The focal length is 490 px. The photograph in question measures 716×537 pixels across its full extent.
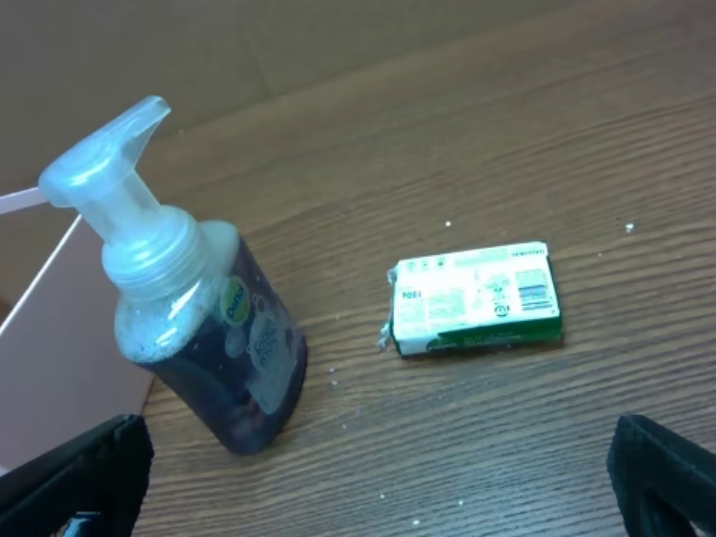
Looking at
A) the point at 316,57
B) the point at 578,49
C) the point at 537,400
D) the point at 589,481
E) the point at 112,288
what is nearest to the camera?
the point at 589,481

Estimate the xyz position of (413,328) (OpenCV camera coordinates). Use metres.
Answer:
(0.030, 0.032, 0.255)

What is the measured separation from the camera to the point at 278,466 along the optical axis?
252 millimetres

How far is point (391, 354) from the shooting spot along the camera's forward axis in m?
0.279

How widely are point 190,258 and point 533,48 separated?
43.4 centimetres

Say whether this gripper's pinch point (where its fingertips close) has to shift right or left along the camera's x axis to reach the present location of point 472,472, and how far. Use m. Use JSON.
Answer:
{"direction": "right", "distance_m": 0.049}

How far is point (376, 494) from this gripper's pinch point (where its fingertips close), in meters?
0.149

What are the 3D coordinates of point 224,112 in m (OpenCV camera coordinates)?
(-0.165, -0.194, 0.604)

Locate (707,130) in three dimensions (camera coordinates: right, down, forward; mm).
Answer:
(244, -96, 326)

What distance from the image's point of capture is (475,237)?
32.3cm

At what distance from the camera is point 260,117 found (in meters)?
0.561

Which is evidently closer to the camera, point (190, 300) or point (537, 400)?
point (190, 300)

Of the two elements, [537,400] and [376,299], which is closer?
[537,400]

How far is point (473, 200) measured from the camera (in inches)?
13.79

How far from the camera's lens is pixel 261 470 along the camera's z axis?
25.3 cm

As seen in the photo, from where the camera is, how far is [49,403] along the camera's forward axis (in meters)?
0.235

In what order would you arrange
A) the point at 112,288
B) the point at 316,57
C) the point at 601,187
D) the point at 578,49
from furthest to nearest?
1. the point at 316,57
2. the point at 578,49
3. the point at 601,187
4. the point at 112,288

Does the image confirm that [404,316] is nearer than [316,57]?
Yes

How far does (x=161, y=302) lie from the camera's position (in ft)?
0.661

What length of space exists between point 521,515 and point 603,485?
3.7 cm

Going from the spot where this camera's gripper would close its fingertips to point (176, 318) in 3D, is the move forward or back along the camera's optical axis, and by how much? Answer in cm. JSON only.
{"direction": "forward", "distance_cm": 10.8}

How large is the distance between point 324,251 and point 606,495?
23.4cm

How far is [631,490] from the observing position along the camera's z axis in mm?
86

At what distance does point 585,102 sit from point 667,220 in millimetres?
154

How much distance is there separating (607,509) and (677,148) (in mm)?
252

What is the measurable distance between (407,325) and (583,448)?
100 millimetres

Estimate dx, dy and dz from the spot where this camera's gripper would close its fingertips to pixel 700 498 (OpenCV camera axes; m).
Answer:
(0.046, -0.001, -0.027)
